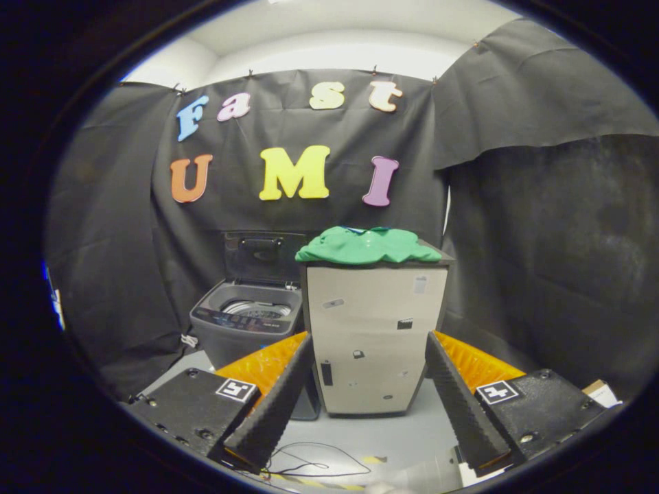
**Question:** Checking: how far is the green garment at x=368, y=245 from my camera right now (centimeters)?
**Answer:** Around 58.4 centimeters.

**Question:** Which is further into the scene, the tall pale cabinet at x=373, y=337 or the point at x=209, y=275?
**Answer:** The point at x=209, y=275.

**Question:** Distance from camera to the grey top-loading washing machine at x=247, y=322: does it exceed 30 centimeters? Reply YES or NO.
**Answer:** YES.

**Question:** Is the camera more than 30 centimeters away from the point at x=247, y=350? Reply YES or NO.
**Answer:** YES.

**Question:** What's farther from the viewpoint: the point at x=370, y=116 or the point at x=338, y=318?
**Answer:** The point at x=370, y=116.

